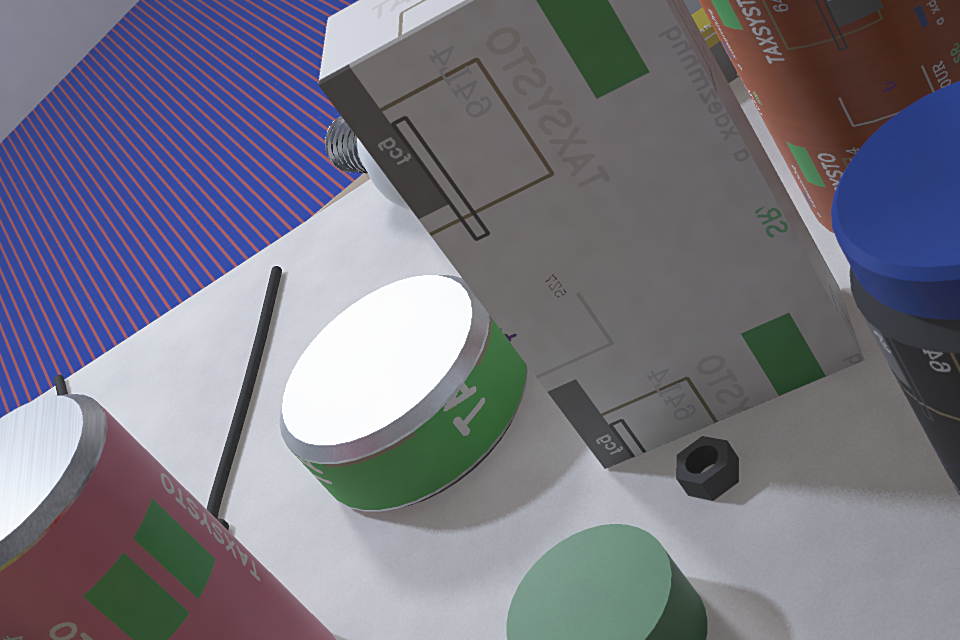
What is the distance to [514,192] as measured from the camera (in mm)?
387

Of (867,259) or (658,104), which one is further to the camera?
(658,104)

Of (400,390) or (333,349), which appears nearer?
(400,390)

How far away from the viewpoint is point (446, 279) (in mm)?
510

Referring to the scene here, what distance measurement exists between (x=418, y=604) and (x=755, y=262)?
0.151m

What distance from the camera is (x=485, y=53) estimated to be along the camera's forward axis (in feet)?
1.185

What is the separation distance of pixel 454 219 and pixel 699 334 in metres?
0.081

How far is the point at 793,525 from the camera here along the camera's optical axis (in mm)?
397

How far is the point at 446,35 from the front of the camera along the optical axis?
14.10 inches

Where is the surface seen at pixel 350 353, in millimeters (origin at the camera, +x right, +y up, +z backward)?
(-45, -12, -509)

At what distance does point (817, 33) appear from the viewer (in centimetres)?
39.6

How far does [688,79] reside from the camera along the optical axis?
1.203 ft

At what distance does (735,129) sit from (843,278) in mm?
100

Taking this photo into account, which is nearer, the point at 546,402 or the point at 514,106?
the point at 514,106

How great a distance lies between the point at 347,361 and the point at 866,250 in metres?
0.246

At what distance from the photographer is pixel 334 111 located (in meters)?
2.581

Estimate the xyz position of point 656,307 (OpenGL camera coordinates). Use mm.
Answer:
(50, 4, -412)

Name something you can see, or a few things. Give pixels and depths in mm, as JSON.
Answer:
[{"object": "box", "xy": [596, 203], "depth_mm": 390}]
